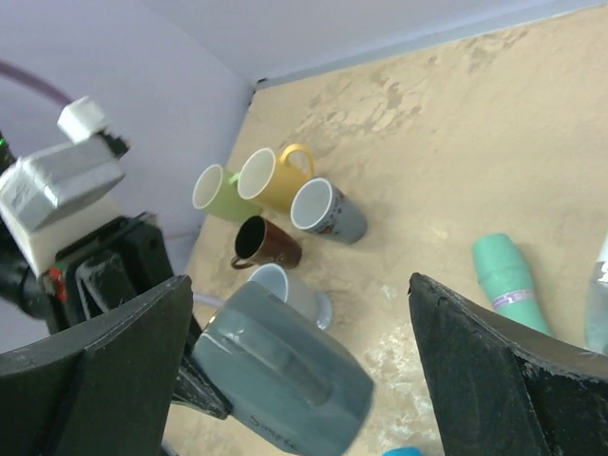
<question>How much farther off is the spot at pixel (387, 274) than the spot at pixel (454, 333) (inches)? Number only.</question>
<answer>16.0</answer>
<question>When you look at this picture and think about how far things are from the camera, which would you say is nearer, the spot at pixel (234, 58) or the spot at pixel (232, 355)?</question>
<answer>spot at pixel (232, 355)</answer>
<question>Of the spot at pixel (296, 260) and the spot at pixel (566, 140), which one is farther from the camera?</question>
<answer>spot at pixel (296, 260)</answer>
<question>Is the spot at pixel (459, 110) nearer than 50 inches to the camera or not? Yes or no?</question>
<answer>Yes</answer>
